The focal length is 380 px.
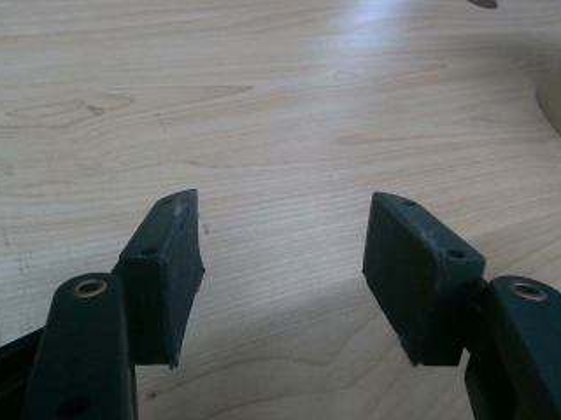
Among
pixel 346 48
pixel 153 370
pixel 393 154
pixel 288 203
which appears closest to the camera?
pixel 153 370

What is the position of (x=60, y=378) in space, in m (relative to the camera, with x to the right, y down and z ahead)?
(-0.030, 0.023, 0.049)

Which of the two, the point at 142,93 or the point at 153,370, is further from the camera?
the point at 142,93

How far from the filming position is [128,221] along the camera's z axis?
160mm

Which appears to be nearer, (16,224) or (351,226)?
(16,224)

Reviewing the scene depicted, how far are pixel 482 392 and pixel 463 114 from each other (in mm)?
249

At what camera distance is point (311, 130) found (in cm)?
22.6

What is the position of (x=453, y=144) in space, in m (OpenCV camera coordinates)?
(0.111, -0.043, 0.255)

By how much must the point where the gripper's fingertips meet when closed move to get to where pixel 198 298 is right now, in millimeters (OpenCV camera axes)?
(-33, 29, 37)

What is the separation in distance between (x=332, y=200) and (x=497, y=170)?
124mm

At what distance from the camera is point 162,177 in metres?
0.177

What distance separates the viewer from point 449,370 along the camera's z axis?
6.43 inches

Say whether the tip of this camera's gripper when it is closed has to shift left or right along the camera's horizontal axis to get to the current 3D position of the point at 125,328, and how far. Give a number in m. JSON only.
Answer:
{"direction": "left", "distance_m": 0.026}

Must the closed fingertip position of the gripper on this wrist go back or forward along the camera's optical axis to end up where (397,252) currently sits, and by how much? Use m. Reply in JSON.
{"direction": "back", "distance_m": 0.021}

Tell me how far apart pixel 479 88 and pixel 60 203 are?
0.305 m

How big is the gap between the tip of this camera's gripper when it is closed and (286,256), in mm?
61

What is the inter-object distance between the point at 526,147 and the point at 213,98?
21.8 centimetres

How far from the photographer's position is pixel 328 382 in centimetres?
14.6

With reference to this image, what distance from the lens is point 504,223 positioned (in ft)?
0.739

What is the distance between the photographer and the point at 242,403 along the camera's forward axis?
13.3 centimetres

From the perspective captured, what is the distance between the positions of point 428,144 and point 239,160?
4.98 inches

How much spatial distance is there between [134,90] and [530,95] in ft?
1.005

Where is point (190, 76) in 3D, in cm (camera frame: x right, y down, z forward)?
(-5.4, -8.1, 22.4)

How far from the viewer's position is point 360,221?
197 mm

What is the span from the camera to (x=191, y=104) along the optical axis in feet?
0.691

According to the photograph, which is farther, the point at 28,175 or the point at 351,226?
the point at 351,226

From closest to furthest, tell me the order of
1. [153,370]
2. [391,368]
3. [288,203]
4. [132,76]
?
[153,370] < [391,368] < [288,203] < [132,76]
